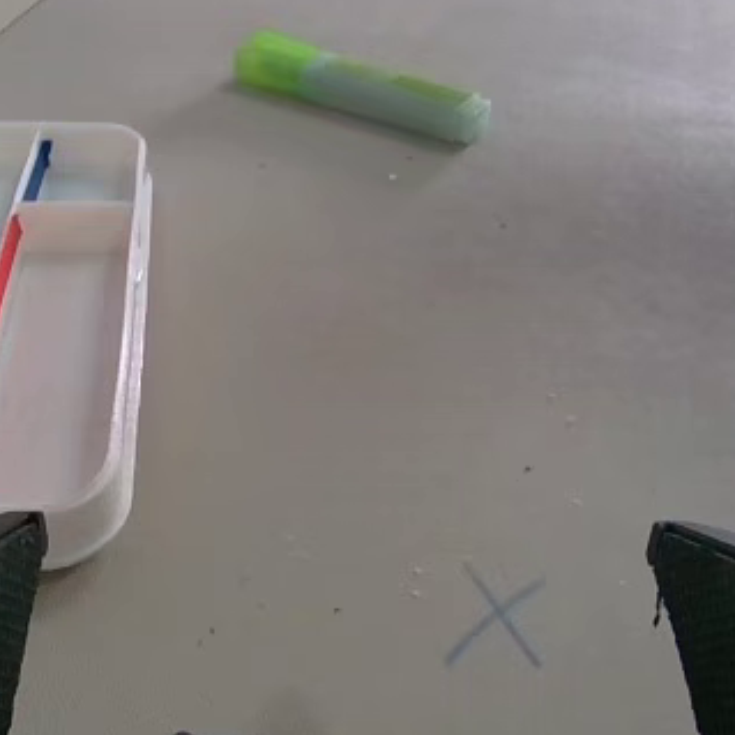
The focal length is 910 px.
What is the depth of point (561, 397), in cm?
25.3
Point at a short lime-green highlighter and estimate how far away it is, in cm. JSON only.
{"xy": [365, 91], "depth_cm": 37.5}
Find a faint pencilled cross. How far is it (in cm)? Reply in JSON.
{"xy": [494, 616], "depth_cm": 19.3}
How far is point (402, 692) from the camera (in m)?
0.177
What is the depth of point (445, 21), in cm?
48.7
